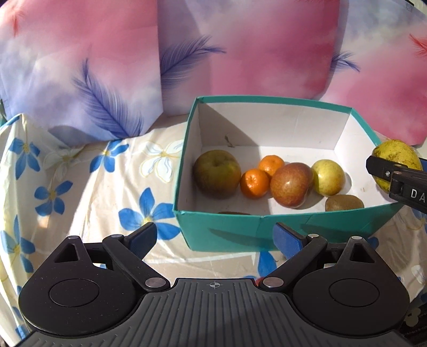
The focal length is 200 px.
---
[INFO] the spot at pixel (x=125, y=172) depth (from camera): 34.5 cm
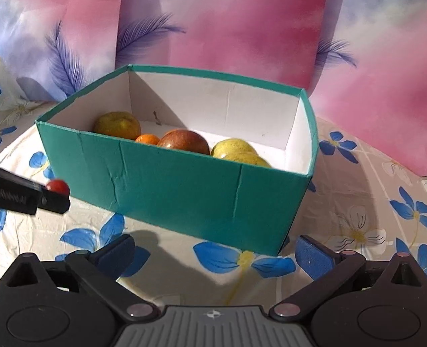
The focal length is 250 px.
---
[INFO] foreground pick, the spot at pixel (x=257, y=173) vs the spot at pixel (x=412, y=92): The spot at pixel (x=257, y=173)
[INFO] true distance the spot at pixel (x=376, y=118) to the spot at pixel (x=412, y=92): 9.6 cm
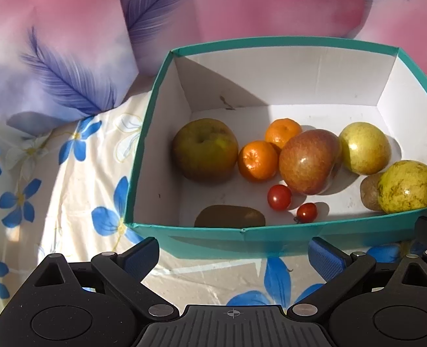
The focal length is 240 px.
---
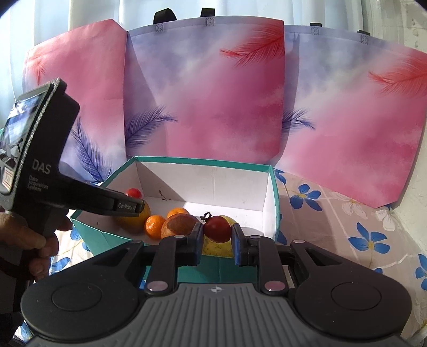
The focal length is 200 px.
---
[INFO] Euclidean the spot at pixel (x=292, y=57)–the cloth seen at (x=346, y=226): 40.5 cm
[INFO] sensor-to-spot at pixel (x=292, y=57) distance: 39.0 cm
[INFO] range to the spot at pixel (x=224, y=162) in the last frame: 36.3 cm
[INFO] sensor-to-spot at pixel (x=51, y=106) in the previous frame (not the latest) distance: 34.3 cm
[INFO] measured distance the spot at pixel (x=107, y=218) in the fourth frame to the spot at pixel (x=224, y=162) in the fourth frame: 24.0 cm
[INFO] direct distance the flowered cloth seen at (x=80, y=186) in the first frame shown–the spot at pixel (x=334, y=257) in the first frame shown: 40.5 cm
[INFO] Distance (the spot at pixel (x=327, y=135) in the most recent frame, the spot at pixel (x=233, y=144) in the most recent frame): 24.4 cm
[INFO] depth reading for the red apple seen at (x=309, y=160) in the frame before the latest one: 20.3 cm
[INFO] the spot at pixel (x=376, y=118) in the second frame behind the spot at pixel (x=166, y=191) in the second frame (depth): 18.8 cm
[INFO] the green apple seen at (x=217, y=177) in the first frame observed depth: 26.2 cm
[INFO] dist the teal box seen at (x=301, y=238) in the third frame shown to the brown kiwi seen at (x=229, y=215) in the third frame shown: 7.7 cm
